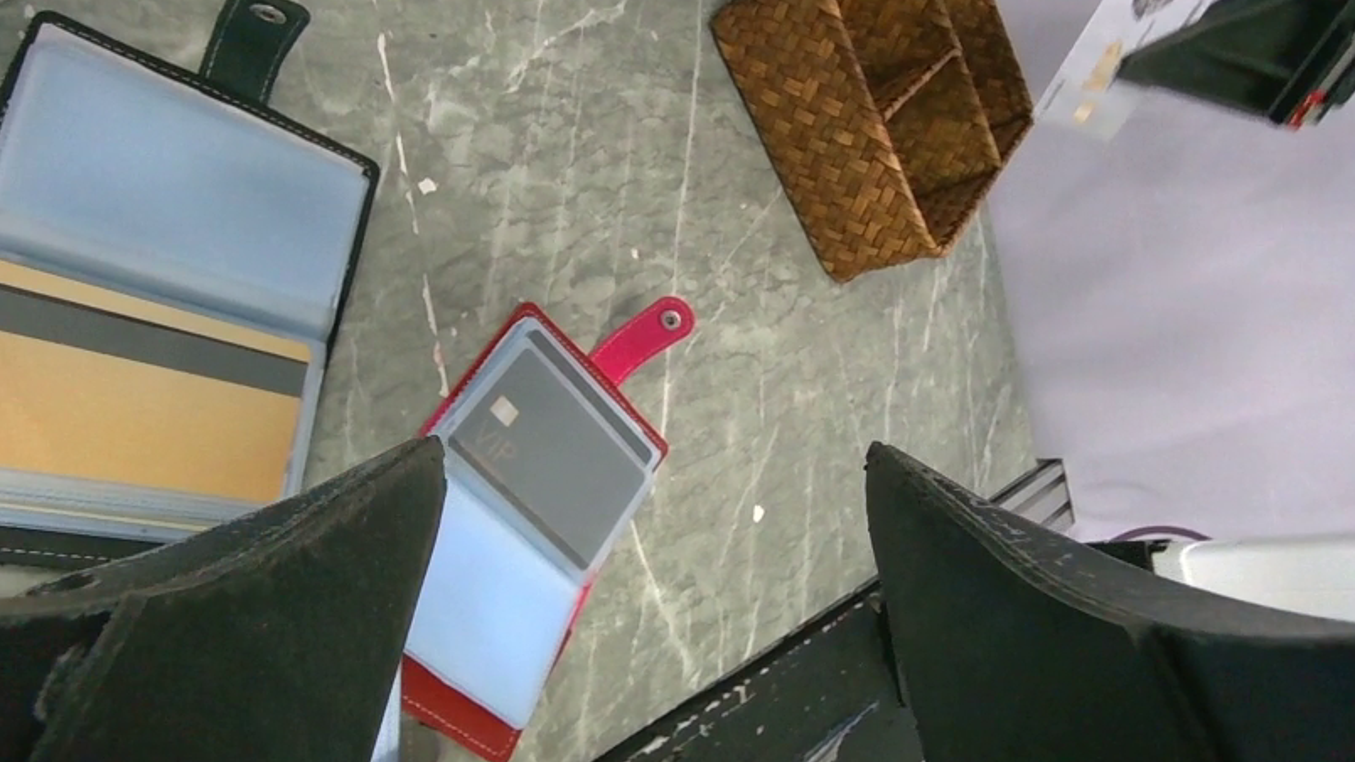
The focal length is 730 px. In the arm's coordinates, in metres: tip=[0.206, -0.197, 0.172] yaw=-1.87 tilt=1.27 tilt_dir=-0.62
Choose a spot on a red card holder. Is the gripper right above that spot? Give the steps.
Red card holder: pixel (661, 324)
Going straight down, the gripper lands at: (358, 490)
Gap right in the image ~ 0.120 m
Gap up in the image ~ 0.083 m
Image right, in the arm's axes = (cos(yaw), sin(yaw)) = (cos(-1.87), sin(-1.87)) = (-0.295, -0.956)
Image up, in the arm's axes = (-sin(yaw), cos(yaw)) = (0.956, -0.295)
Move = gap right * image right + gap up * image up = 0.120 * (-0.295, -0.956) + 0.083 * (0.956, -0.295) = (0.044, -0.139) m
New position = tip + move = (0.206, -0.197) + (0.044, -0.139) = (0.250, -0.336) m
Length of the move = sqrt(0.044**2 + (-0.139)**2) = 0.146 m
Lined up (within 0.02 m)? 0.146 >= 0.02, so no
